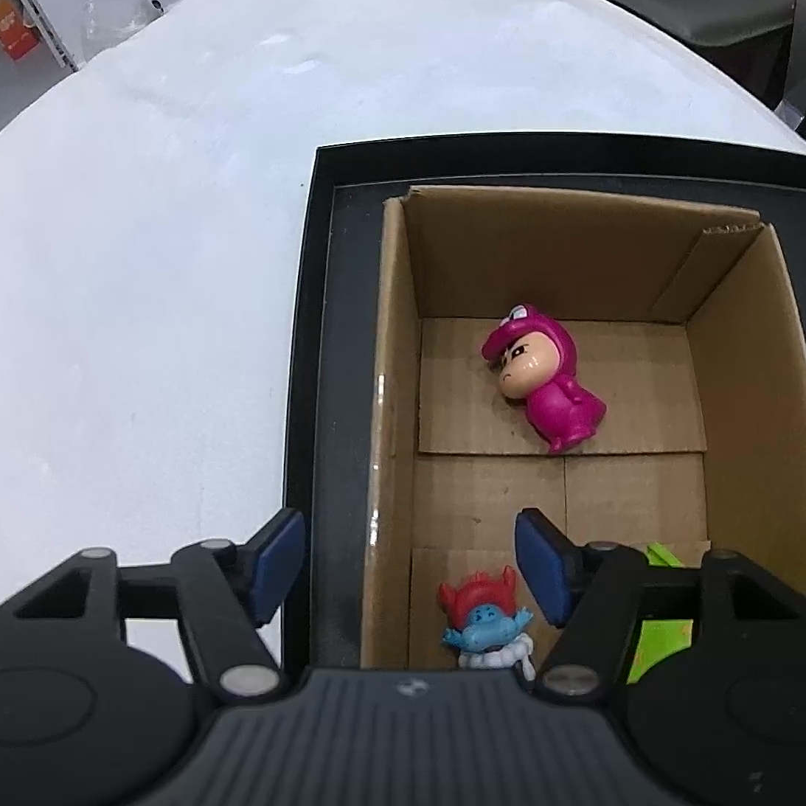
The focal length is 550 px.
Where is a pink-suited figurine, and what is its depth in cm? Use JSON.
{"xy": [533, 348], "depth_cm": 23.1}
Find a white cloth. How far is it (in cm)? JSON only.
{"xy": [62, 361], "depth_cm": 30.8}
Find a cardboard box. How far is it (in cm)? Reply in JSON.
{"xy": [676, 304], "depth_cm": 24.7}
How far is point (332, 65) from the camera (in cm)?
38.1
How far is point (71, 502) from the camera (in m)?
0.27
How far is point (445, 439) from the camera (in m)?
0.25
